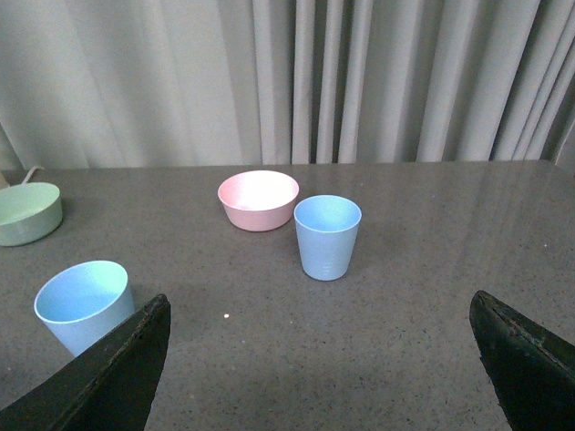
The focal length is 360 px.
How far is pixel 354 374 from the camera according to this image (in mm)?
332

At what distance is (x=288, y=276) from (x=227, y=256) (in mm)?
91

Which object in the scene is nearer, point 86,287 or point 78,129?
point 86,287

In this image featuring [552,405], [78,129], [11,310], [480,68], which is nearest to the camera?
[552,405]

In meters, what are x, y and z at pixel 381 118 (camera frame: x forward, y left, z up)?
(0.696, -0.180, 0.185)

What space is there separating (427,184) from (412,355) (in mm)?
377

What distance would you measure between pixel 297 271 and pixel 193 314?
136 millimetres

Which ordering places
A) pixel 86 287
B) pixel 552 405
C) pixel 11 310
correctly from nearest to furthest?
pixel 552 405 → pixel 86 287 → pixel 11 310

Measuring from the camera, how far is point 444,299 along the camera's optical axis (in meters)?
0.410

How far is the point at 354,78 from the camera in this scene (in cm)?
62.2

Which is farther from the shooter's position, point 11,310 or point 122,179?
point 122,179

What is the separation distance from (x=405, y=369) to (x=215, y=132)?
1.738 ft

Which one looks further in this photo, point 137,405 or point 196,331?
point 196,331

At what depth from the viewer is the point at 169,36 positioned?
23.63 inches

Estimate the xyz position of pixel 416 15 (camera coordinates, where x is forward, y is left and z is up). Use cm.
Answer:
(57.7, -20.6, 31.8)

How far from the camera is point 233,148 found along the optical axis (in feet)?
2.334

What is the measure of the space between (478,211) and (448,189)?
0.079m

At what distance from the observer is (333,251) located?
0.406 metres

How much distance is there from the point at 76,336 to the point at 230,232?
25.6cm

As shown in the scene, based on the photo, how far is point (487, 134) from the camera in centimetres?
68.7

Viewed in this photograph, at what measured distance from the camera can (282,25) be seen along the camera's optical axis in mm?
582

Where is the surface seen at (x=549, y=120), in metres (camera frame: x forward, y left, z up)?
(0.666, -0.486, 0.176)

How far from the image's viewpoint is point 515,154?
71.2 centimetres
